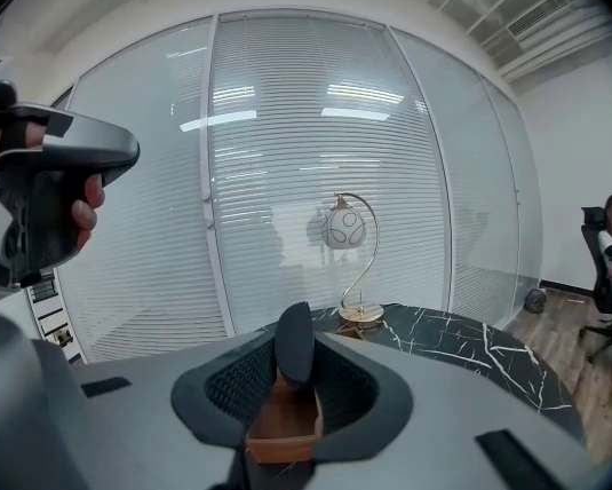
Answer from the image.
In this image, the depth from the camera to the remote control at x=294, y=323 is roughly one hundred two millimetres.
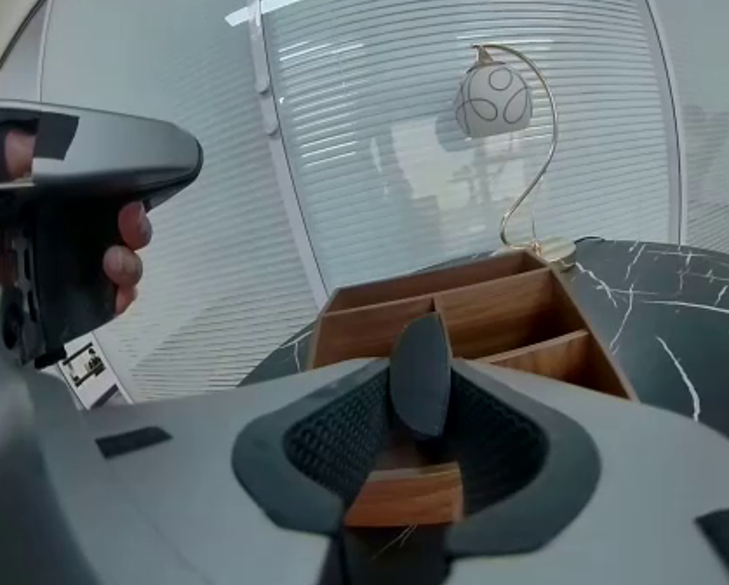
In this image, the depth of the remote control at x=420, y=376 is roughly one hundred four millimetres.
